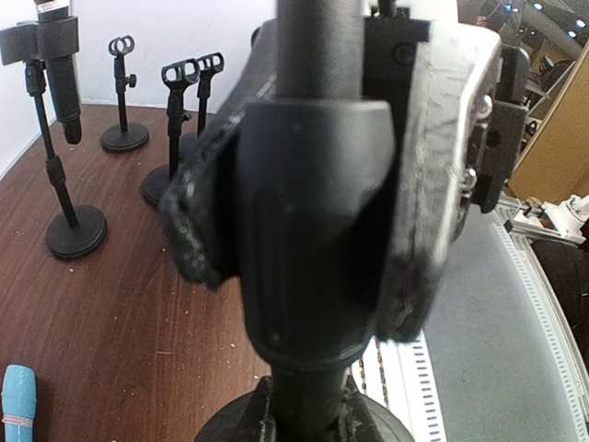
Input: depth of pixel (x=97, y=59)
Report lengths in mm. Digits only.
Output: 640
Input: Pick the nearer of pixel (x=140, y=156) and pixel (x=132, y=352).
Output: pixel (x=132, y=352)
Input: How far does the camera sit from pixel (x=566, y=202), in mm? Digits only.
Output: 747
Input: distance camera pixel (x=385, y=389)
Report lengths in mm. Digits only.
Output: 369
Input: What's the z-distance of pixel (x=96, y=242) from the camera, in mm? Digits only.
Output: 399
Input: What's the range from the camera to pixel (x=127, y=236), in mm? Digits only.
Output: 437
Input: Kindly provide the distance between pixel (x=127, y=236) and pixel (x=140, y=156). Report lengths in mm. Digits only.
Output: 219
